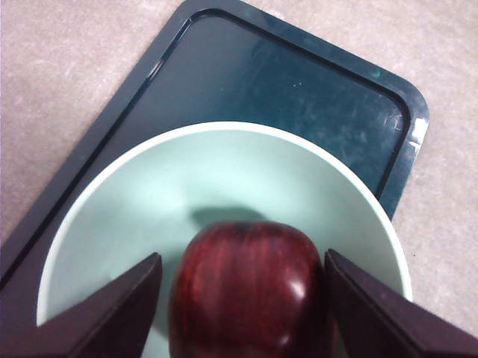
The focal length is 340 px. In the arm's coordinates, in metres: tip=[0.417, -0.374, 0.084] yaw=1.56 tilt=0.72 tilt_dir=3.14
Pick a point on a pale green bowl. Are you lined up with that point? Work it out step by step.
Pale green bowl: at (225, 171)
Going straight down, the gripper lands at: (247, 260)
Gap right in the image ~ -0.010 m
Gap up in the image ~ 0.044 m
Image right, in the arm's axes = (cos(yaw), sin(yaw)) = (cos(1.56), sin(1.56)) = (0.011, 1.000)
Image up, in the arm's axes = (-sin(yaw), cos(yaw)) = (-1.000, 0.011)
Move = gap right * image right + gap up * image up = -0.010 * (0.011, 1.000) + 0.044 * (-1.000, 0.011) = (-0.044, -0.010) m
Goal = tip + move = (0.417, -0.374) + (-0.044, -0.010) = (0.373, -0.384) m
Length of the move = sqrt((-0.044)**2 + (-0.010)**2) = 0.045 m
Lined up (within 0.02 m)? 0.045 >= 0.02, so no
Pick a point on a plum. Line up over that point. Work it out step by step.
Plum: at (249, 287)
Going straight down, the gripper lands at: (247, 260)
Gap right in the image ~ 0.000 m
Gap up in the image ~ -0.010 m
Image right, in the arm's axes = (cos(yaw), sin(yaw)) = (cos(1.56), sin(1.56)) = (0.011, 1.000)
Image up, in the arm's axes = (-sin(yaw), cos(yaw)) = (-1.000, 0.011)
Move = gap right * image right + gap up * image up = 0.000 * (0.011, 1.000) + (-0.010) * (-1.000, 0.011) = (0.010, 0.000) m
Goal = tip + move = (0.417, -0.374) + (0.010, 0.000) = (0.427, -0.374) m
Length of the move = sqrt(0.010**2 + 0.000**2) = 0.010 m
Lined up to begin with (within 0.02 m)? 0.010 < 0.02, so yes
